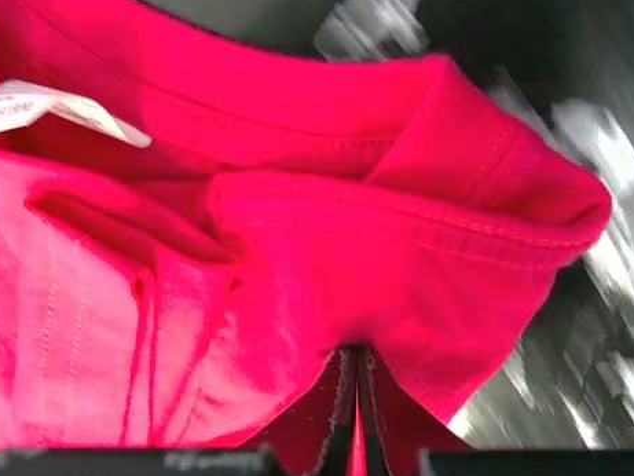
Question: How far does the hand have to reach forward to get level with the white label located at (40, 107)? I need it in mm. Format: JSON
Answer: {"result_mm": 35}

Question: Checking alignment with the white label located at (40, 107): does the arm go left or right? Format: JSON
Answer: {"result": "left"}

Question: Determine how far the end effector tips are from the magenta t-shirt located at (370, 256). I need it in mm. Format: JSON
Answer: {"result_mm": 33}

